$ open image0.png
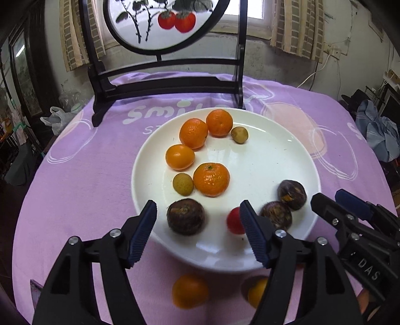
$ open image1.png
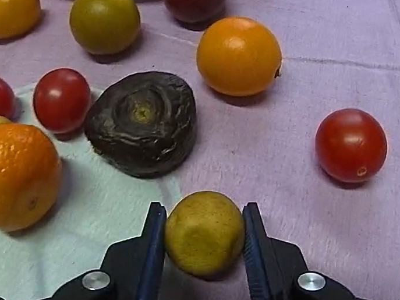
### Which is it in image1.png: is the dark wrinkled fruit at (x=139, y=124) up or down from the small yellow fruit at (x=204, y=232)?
up

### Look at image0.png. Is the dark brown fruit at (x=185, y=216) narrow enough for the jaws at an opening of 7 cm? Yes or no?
yes

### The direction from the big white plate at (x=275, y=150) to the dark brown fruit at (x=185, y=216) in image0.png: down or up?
down

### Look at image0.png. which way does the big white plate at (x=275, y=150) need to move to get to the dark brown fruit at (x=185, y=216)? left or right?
left

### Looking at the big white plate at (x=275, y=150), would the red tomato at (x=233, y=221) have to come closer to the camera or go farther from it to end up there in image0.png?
farther

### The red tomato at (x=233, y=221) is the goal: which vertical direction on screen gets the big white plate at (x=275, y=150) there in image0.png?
down

